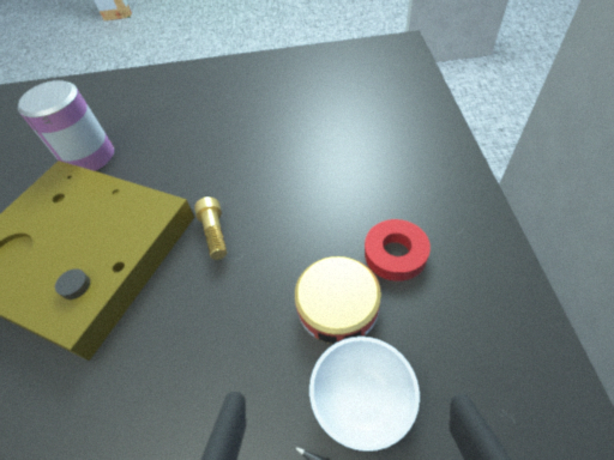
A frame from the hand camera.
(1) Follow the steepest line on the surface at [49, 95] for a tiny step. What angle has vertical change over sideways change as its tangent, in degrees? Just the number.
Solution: 0
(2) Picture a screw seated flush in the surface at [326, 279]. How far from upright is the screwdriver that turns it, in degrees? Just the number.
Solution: 0
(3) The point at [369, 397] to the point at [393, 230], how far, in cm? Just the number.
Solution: 17.9
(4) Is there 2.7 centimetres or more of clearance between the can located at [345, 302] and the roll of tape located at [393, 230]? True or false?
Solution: false
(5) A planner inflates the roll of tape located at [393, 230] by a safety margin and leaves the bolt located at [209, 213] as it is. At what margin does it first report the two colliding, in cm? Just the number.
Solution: 15.7
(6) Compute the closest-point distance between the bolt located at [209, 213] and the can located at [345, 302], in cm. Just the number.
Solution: 9.7
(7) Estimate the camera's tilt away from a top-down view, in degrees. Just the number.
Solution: 37
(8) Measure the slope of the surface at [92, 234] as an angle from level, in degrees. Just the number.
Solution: 0
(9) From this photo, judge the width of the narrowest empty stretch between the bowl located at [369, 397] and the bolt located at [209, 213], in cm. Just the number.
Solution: 16.7
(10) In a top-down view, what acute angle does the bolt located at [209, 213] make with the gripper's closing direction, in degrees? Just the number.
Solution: 71
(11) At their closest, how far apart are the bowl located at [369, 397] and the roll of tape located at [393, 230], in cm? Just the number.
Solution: 8.3
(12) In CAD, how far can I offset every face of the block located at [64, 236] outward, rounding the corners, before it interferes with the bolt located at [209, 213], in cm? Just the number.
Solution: 0.5
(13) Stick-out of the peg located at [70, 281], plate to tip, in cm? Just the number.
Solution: 1.1
